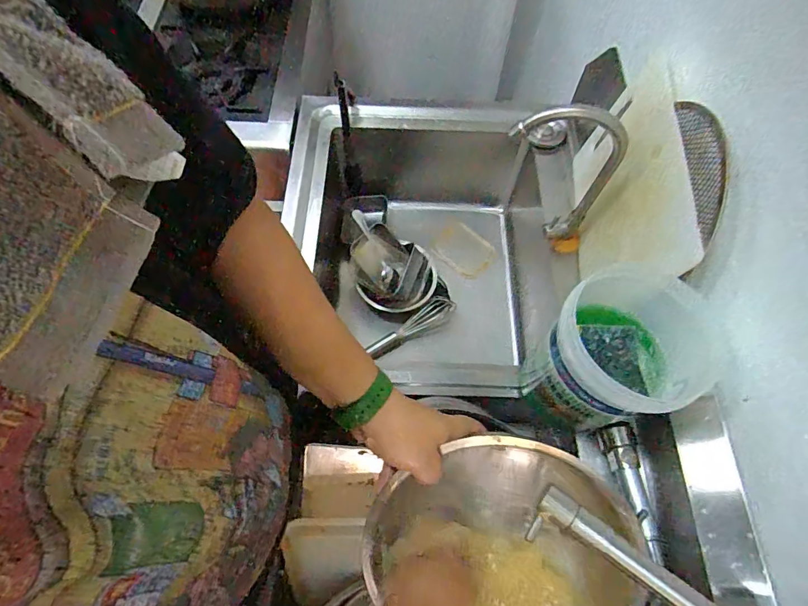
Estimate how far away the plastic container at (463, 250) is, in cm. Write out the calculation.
Endpoints: (438, 232), (487, 268)
Real size: about 14.4 cm
Size in the image = sqrt((487 - 438)^2 + (268 - 232)^2) = 61 px
Focal length: about 450 px
Depth = focal length * real size / size in the image = 450 * 14.4 / 61 = 106.2 cm
